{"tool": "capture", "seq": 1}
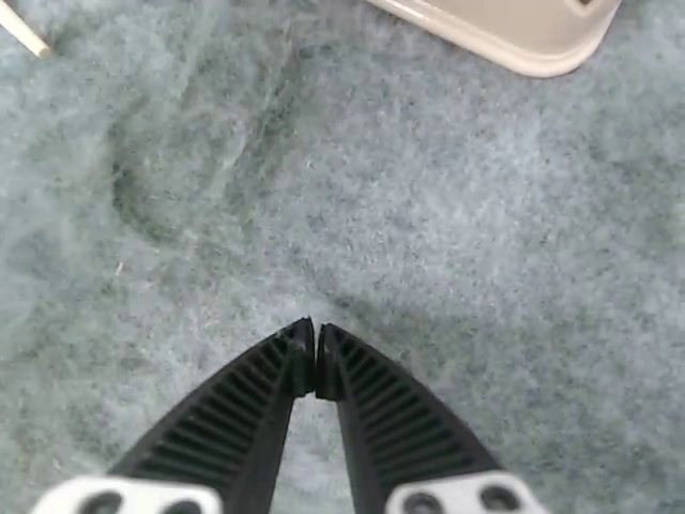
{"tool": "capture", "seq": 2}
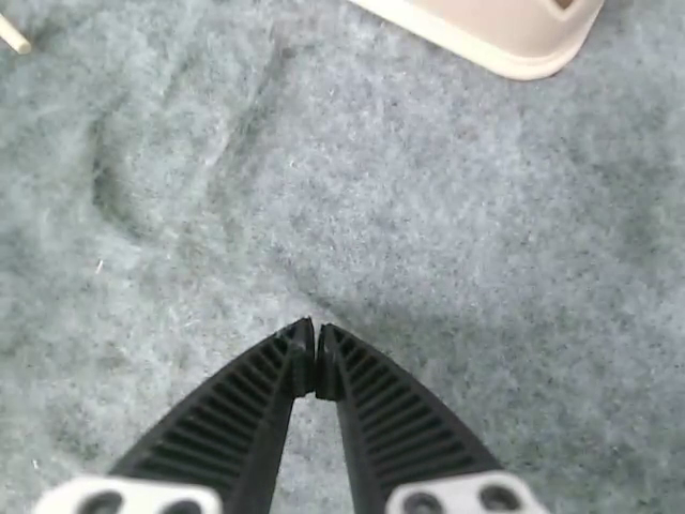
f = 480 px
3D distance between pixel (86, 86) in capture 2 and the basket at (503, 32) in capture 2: 5 inches.
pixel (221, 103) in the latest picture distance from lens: 6 inches.
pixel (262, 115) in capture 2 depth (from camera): 6 inches.
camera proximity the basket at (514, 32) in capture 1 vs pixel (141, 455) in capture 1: Pixel (141, 455) in capture 1.
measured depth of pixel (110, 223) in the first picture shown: 6 inches.
